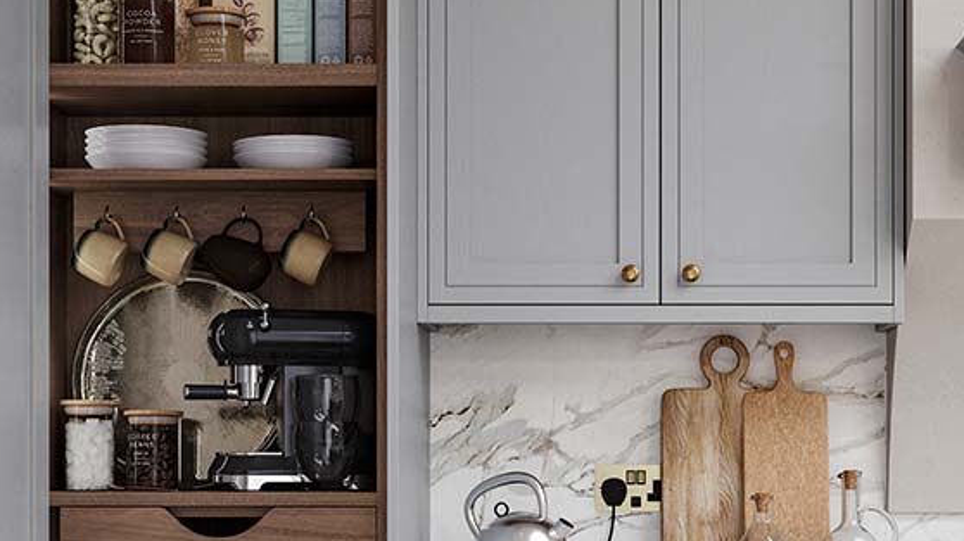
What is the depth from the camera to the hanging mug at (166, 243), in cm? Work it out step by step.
Edge pixels: (191, 229), (147, 274)
Physical size parallel to the image plane ≈ 11.6 cm
Size in the image = √((191 − 147)² + (274 − 229)²) = 63 px
Focal length ≈ 1710 px
Distance = focal length × physical size ÷ size in the image = 1710 × 11.6 ÷ 63 = 314.9 cm
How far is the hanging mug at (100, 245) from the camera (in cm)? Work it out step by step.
Edge pixels: (102, 212), (102, 288)
Physical size parallel to the image plane ≈ 13.8 cm
Size in the image = 288 − 212 = 76 px
Distance = focal length × physical size ÷ size in the image = 1710 × 13.8 ÷ 76 = 310.5 cm
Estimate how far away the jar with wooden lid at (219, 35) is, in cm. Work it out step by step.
Edge pixels: (215, 6), (215, 64)
Physical size parallel to the image plane ≈ 10.2 cm
Size in the image = 64 − 6 = 58 px
Distance = focal length × physical size ÷ size in the image = 1710 × 10.2 ÷ 58 = 300.7 cm
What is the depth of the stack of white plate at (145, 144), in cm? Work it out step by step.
Edge pixels: (83, 146), (207, 146)
Physical size parallel to the image plane ≈ 21.7 cm
Size in the image = 207 − 83 = 124 px
Distance = focal length × physical size ÷ size in the image = 1710 × 21.7 ÷ 124 = 299.2 cm
